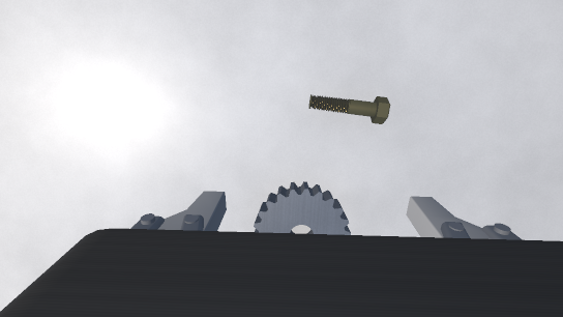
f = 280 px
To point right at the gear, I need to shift 0.5 cm left and 1.9 cm down.
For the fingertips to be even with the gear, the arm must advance 2.4 cm.
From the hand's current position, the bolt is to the right.
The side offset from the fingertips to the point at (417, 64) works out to 5.7 cm right.
